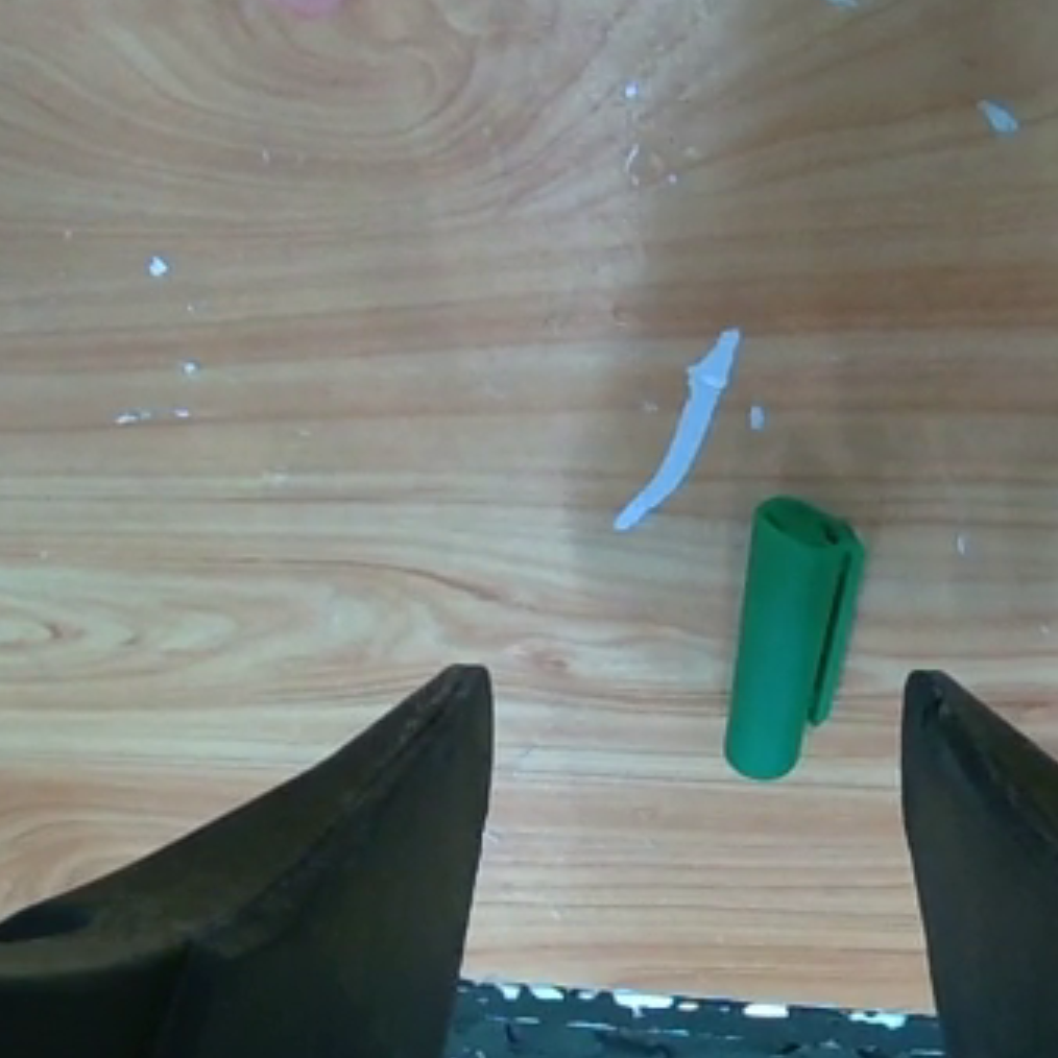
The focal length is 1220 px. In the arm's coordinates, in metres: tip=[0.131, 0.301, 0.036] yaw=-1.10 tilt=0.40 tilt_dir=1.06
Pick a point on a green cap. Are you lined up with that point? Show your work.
Green cap: pixel (793, 633)
Going straight down, the gripper lands at: (697, 590)
Offset right in the picture ≈ 0.015 m
Offset up in the picture ≈ 0.001 m
Picture right, in the arm's axes = (cos(yaw), sin(yaw)) = (cos(-1.10), sin(-1.10)) = (0.454, -0.891)
Picture up, in the arm's axes = (-sin(yaw), cos(yaw)) = (0.891, 0.454)
Move = offset right × picture right + offset up × picture up = 0.015 × (0.454, -0.891) + 0.001 × (0.891, 0.454) = (0.008, -0.013) m
New position = tip + move = (0.131, 0.301) + (0.008, -0.013) = (0.139, 0.288) m
Length of the move = √(0.008² + (-0.013)²) = 0.015 m
Lined up (within 0.02 m)? 0.015 < 0.02, so yes
